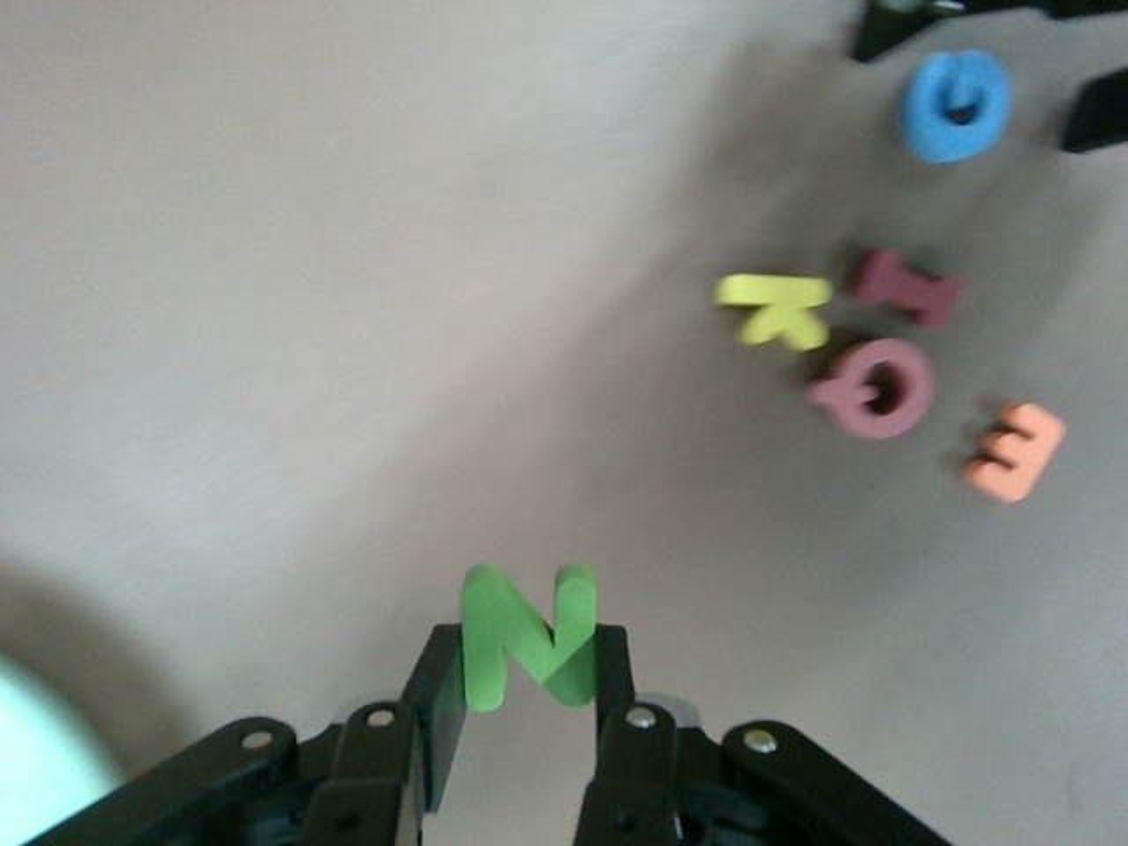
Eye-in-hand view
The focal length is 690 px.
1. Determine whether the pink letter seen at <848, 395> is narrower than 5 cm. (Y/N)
Y.
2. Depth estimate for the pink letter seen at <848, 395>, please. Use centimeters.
22.1 cm.
